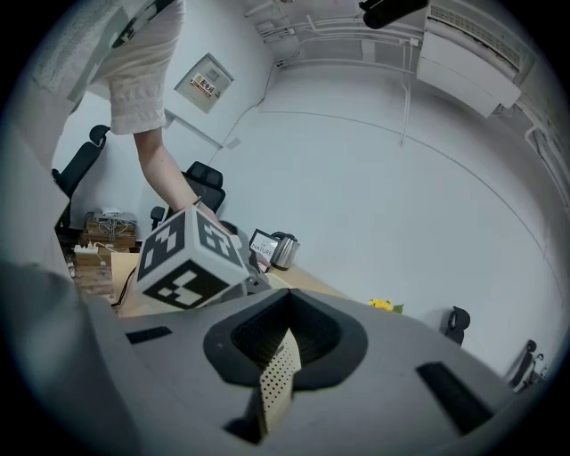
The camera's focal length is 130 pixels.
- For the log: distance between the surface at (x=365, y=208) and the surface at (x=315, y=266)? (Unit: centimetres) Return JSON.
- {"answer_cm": 57.3}
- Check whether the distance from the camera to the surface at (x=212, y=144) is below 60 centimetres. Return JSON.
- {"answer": false}
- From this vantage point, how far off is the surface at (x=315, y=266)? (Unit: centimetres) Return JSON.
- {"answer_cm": 99.3}
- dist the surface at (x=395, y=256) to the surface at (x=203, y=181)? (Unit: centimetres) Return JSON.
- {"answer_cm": 176.7}
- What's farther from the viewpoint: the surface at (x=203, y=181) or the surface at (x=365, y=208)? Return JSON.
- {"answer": "surface at (x=203, y=181)"}
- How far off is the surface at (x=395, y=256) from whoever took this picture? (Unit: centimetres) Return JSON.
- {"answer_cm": 77.9}
